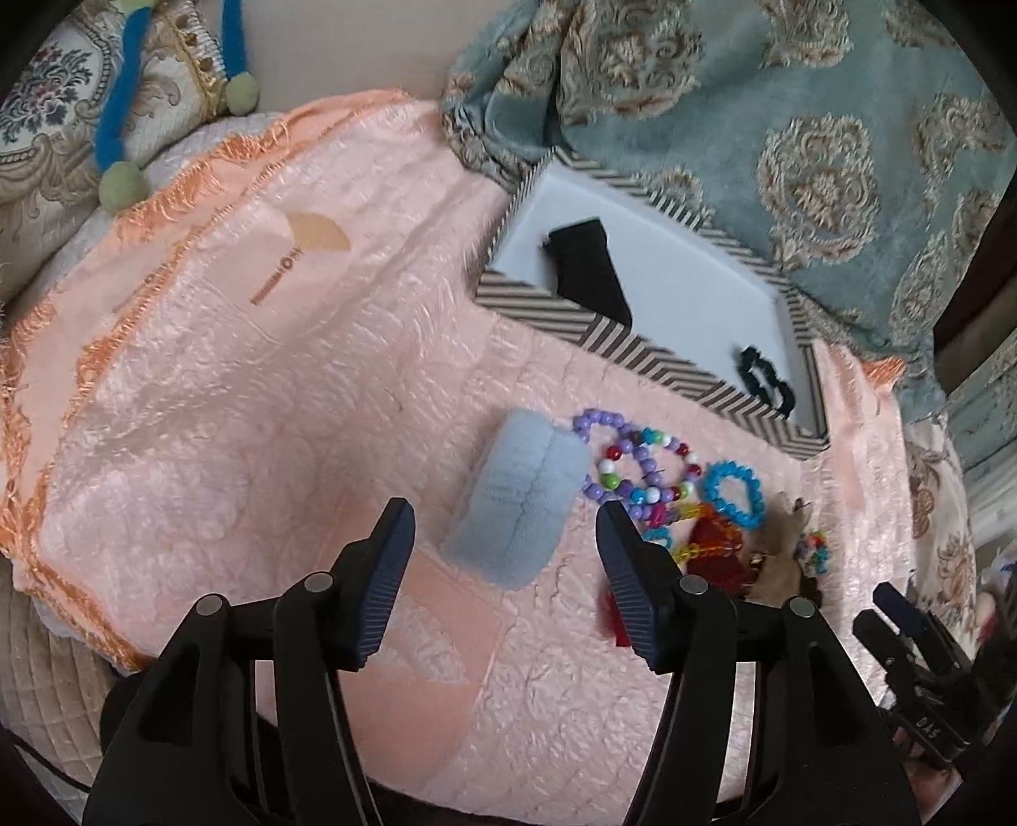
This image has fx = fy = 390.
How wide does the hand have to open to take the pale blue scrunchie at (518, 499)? 4.5 cm.
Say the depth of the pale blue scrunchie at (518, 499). 16.6 cm.
